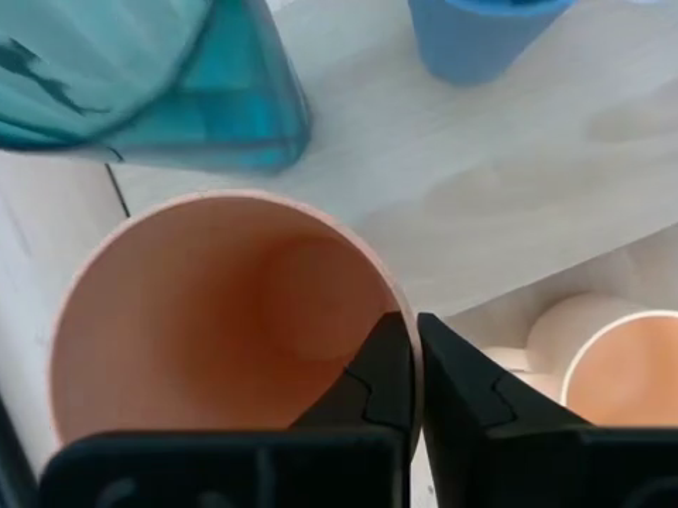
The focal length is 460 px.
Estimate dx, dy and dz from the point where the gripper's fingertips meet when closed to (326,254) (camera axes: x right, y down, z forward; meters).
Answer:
(-0.021, -0.020, 0.048)

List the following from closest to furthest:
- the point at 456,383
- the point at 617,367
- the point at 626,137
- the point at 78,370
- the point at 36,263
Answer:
the point at 456,383, the point at 78,370, the point at 626,137, the point at 617,367, the point at 36,263

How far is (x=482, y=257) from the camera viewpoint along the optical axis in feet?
0.812

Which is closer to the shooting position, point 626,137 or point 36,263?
point 626,137

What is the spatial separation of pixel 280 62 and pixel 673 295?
0.269 metres

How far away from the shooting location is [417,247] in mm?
253

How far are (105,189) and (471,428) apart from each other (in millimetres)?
329

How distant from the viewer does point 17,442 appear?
33.7 cm

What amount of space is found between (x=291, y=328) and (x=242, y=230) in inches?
2.09

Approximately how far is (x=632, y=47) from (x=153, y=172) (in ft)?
0.909

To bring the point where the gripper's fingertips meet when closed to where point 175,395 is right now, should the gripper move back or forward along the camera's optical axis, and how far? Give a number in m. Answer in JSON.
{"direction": "forward", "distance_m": 0.021}

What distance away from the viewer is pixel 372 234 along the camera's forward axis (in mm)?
257

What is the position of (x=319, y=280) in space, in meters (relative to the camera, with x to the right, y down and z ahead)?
(-0.006, 0.009, 0.159)

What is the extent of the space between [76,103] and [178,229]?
0.129ft

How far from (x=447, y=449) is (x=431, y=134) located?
206 millimetres

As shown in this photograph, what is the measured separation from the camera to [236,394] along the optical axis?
14.3cm

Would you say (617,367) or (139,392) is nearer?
(139,392)

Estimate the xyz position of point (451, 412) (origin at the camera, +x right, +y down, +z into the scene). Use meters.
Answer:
(0.018, 0.025, 0.072)

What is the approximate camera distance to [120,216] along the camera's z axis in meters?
0.326

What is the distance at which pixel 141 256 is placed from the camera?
0.113 m

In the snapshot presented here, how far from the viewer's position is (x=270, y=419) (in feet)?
0.457

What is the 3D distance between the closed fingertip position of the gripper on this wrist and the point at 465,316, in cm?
19.5

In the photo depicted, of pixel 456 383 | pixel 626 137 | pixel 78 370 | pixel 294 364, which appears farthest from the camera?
pixel 626 137

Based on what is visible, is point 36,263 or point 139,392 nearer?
point 139,392

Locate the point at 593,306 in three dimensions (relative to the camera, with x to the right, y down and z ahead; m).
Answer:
(0.137, 0.029, 0.236)

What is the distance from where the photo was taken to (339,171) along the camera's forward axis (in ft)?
0.852

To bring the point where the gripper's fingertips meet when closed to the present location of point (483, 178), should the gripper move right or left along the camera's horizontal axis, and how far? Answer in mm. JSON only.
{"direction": "right", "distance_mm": 62}
